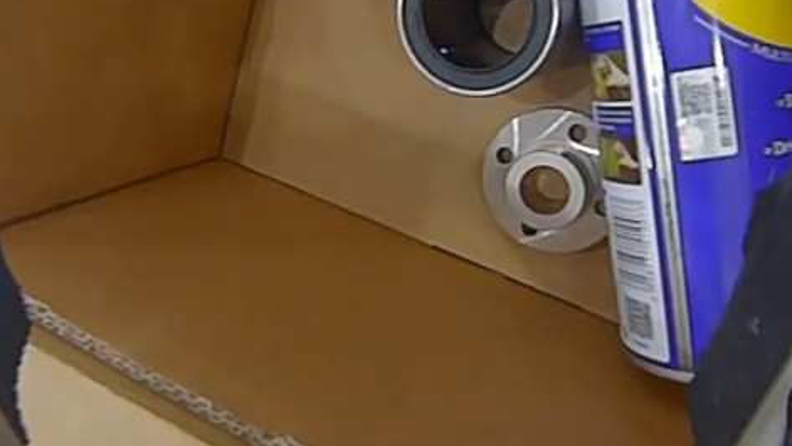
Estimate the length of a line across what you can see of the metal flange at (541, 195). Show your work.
Physical span ≈ 5.5 cm
Opposite edges: (531, 110), (549, 253)
Span in the image = √((549 - 531)² + (253 - 110)²) = 144 px
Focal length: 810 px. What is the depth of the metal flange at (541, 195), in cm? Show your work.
Distance = focal length · physical span / span in the image = 810 · 5.5 / 144 = 30.9 cm
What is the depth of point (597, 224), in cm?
30.6
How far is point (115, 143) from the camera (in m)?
0.306
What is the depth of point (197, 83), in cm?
33.9
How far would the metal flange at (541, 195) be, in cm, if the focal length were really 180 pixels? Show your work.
Distance = focal length · physical span / span in the image = 180 · 5.5 / 144 = 6.9 cm
